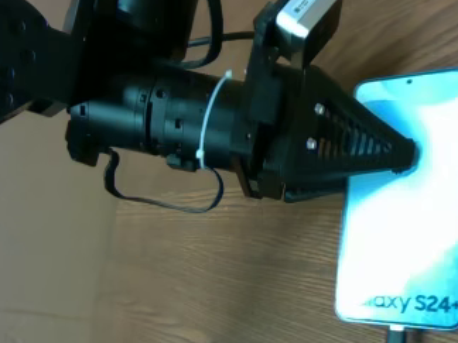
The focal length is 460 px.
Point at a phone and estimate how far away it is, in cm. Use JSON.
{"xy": [407, 209], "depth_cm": 28.8}
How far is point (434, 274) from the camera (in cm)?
26.7
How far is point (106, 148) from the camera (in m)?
0.294
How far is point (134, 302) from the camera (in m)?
0.691
